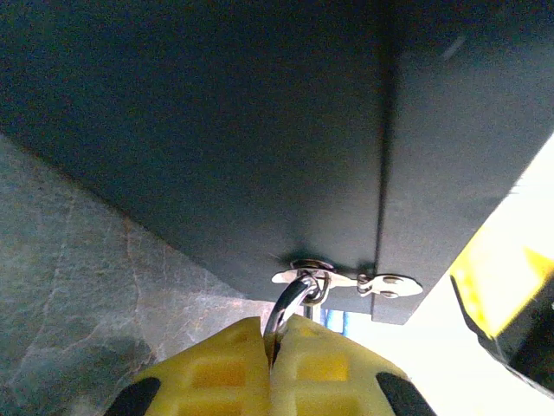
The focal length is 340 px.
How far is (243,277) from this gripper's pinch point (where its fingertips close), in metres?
0.035

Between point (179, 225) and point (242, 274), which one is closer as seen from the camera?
point (179, 225)

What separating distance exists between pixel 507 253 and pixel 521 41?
0.648ft

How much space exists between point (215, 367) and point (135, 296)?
0.099 ft

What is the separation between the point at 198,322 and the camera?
0.398 feet

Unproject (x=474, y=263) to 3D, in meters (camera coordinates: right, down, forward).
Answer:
(0.112, 0.030, 0.188)

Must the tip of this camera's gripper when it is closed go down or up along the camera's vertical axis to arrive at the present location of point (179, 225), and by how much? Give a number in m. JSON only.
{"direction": "up", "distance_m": 0.030}

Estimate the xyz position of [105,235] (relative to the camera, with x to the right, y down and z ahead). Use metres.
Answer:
(-0.038, 0.006, 0.077)

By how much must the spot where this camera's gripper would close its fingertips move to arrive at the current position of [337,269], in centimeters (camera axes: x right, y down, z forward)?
(1.7, -1.7, 0.5)

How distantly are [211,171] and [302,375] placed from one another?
0.150 ft

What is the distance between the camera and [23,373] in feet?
0.197

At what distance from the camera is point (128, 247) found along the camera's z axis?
0.278ft

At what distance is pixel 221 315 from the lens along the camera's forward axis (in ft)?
0.456

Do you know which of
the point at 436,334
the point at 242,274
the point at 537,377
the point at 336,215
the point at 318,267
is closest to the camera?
the point at 336,215

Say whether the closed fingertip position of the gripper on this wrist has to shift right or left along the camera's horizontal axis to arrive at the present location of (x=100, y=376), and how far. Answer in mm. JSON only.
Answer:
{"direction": "left", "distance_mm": 41}

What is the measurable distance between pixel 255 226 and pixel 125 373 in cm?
5.1

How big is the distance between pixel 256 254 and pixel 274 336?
0.026 meters

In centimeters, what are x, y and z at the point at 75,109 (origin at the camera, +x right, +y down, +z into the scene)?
(-2.8, -1.4, 4.8)

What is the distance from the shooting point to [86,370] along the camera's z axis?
0.074 meters

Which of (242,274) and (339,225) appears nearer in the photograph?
(339,225)

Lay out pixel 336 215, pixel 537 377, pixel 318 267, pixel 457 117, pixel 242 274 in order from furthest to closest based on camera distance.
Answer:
pixel 537 377 → pixel 242 274 → pixel 318 267 → pixel 336 215 → pixel 457 117

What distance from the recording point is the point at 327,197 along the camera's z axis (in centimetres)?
6.1

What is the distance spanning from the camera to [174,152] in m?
0.055

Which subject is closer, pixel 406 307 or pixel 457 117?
pixel 457 117

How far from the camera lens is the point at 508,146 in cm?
4.3

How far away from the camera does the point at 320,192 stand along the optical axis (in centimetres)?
6.0

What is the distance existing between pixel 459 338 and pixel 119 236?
798 mm
